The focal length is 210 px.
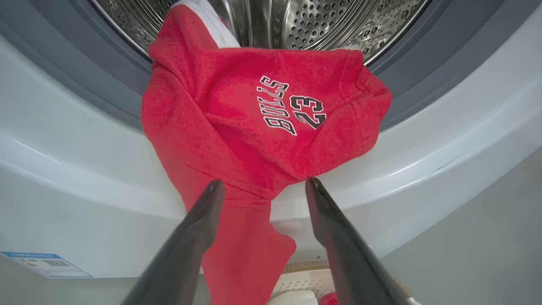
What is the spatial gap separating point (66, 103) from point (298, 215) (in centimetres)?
21.0

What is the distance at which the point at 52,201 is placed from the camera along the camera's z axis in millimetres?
156

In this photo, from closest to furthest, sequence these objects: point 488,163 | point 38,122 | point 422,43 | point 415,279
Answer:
point 38,122, point 422,43, point 488,163, point 415,279

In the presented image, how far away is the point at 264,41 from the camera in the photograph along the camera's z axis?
38.5 centimetres

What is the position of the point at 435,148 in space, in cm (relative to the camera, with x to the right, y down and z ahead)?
(15.2, 0.1, 18.6)

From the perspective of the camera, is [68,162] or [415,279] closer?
[68,162]

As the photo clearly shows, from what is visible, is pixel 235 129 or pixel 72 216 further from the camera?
pixel 72 216

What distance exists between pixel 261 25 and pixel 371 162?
12.18 inches

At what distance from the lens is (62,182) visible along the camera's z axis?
150 millimetres

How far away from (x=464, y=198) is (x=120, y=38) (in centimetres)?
40.0

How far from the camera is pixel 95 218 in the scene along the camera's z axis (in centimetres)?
18.1

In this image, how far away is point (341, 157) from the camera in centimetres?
14.9

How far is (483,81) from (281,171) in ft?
0.532

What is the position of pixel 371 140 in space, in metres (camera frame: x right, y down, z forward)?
(0.075, -0.005, 0.152)

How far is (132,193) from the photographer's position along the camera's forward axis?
0.178m

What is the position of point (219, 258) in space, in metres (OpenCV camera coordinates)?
(-0.038, 0.085, 0.157)

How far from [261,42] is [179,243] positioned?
0.393 meters

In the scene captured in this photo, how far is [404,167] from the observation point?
0.655 ft

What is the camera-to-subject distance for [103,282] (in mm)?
322

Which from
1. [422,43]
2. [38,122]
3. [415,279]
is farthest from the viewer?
[415,279]

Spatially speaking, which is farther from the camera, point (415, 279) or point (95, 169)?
point (415, 279)

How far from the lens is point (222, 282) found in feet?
0.547

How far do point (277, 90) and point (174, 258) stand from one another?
13.3cm
